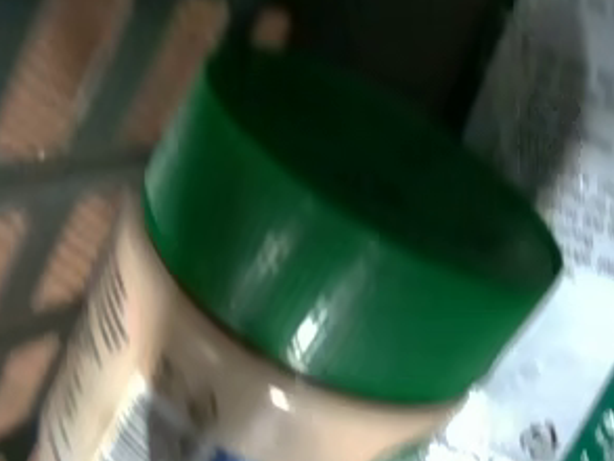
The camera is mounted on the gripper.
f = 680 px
- Give me the depth of the surface at 191,63. Round it.
- Approx. 11 cm
- How far are the surface at 32,459 and the surface at 177,174 from each other? Round it.
- Approx. 11 cm
- From the camera's point of view, which is nearer: the surface at 430,128 or the surface at 5,3?
- The surface at 5,3
